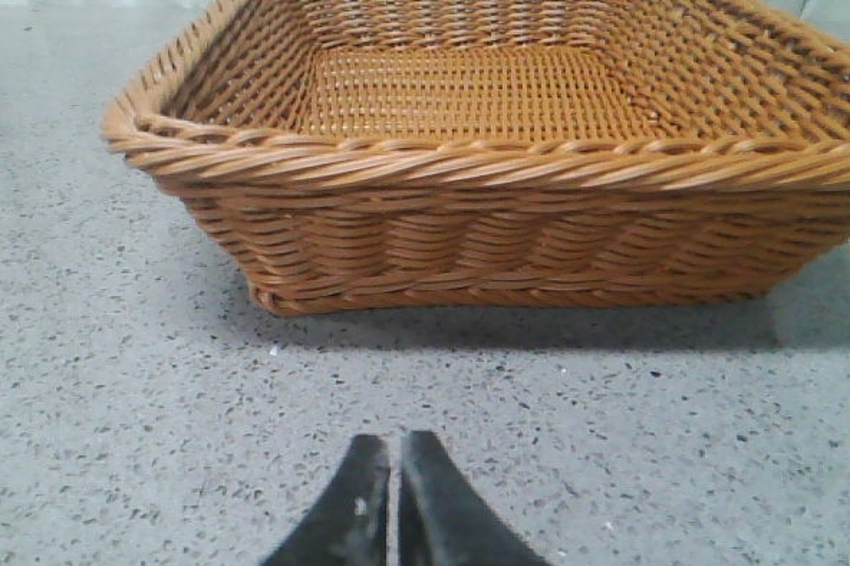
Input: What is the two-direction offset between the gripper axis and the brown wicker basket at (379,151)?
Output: Left by 0.1 centimetres and up by 4.9 centimetres.
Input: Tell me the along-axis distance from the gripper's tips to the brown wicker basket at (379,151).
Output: About 7.9 centimetres.
